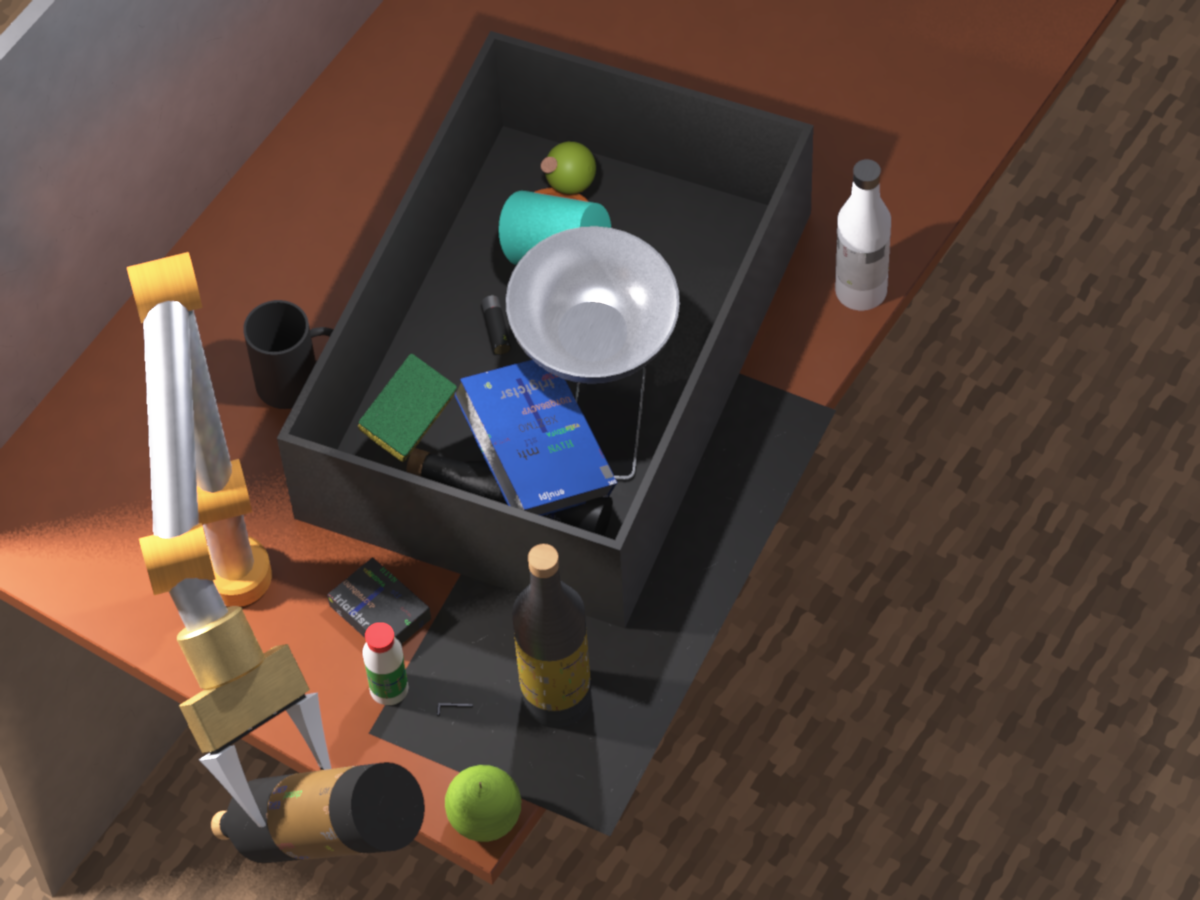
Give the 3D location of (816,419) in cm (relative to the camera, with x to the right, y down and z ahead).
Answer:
(24.6, -3.5, 398.9)

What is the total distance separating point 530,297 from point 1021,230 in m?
1.511

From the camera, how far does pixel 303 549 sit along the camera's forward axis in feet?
12.866

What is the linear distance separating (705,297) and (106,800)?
1211 millimetres

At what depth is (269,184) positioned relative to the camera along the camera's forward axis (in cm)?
419.3

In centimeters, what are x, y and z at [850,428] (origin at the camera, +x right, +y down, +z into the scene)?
(36.3, -3.1, 507.5)

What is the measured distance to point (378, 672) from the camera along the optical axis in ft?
12.304

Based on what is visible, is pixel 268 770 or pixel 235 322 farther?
pixel 268 770

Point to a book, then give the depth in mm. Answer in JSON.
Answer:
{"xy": [534, 438], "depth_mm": 3853}

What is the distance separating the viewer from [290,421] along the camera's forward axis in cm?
381.0

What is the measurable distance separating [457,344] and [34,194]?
53.7 centimetres

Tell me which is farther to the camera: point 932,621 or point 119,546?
point 932,621

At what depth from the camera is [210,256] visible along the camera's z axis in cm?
414.0

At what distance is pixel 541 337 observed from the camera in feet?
12.864

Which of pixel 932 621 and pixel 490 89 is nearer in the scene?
pixel 490 89

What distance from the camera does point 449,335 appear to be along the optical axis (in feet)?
13.334

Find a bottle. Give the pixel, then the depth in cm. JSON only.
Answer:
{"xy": [327, 814], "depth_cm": 346.6}

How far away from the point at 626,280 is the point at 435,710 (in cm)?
53.6

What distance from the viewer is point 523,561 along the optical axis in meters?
3.814
